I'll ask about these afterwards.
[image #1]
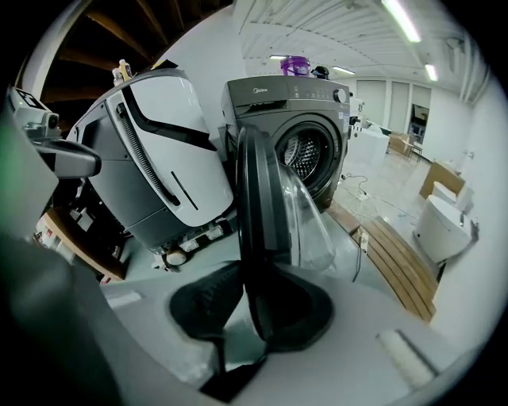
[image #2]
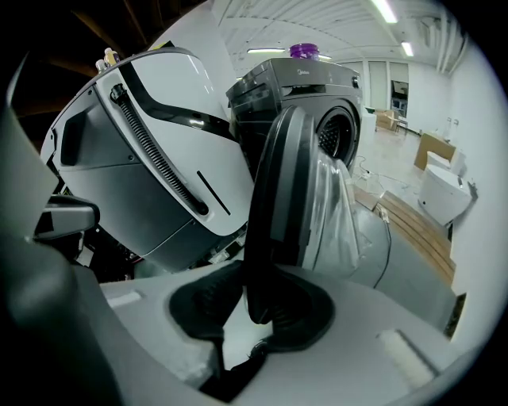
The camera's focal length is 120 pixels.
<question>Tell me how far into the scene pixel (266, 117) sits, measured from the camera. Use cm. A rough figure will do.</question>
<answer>39</answer>
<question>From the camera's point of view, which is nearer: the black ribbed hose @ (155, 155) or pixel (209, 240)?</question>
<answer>black ribbed hose @ (155, 155)</answer>
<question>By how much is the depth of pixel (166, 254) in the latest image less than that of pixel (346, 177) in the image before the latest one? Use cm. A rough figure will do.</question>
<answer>121</answer>
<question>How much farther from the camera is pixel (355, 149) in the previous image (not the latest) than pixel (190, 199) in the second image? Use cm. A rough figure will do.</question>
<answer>159</answer>
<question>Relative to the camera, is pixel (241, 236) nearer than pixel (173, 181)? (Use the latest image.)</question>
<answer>no</answer>
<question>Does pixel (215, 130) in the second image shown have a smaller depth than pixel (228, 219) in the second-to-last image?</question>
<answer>yes</answer>
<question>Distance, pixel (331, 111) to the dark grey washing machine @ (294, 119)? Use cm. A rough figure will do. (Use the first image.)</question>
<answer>20</answer>
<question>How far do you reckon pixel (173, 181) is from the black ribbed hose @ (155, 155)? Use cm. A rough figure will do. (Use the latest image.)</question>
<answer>10</answer>
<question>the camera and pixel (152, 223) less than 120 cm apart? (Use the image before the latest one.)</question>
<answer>yes</answer>
